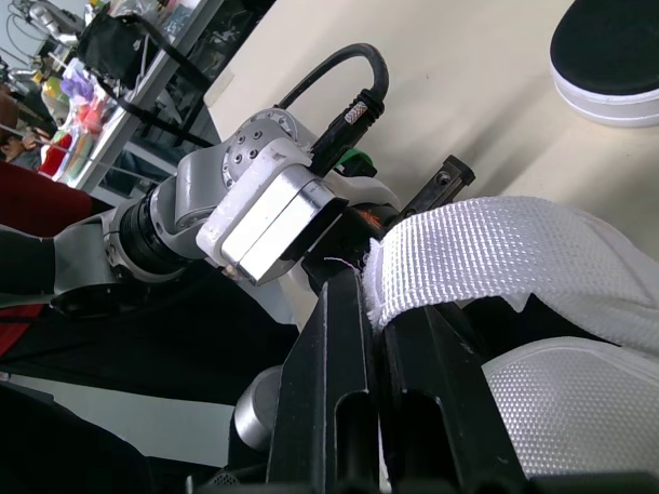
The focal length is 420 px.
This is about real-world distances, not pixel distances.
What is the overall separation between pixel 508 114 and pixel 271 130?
5.38 inches

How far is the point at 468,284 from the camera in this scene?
6.8 cm

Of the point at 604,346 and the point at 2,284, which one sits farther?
the point at 2,284

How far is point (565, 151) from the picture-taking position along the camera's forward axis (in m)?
0.21

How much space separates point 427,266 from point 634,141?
0.17 metres

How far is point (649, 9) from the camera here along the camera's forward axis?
17.4cm

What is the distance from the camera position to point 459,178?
6.70 inches

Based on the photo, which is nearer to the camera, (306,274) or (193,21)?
(306,274)

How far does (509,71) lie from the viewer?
0.25 m

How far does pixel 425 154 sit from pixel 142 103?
1.06 metres

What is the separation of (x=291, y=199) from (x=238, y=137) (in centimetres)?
12.5

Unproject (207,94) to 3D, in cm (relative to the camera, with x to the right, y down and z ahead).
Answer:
(-18.3, -23.0, 63.2)

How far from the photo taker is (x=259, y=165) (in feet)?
0.43

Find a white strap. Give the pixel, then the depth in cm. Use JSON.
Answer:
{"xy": [498, 255], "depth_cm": 6.8}

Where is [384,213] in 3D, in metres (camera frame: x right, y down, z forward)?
(0.024, -0.015, 0.186)

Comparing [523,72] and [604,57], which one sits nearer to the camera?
[604,57]

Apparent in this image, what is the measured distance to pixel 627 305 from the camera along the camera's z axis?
84 mm

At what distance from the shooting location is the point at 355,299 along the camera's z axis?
7.7cm
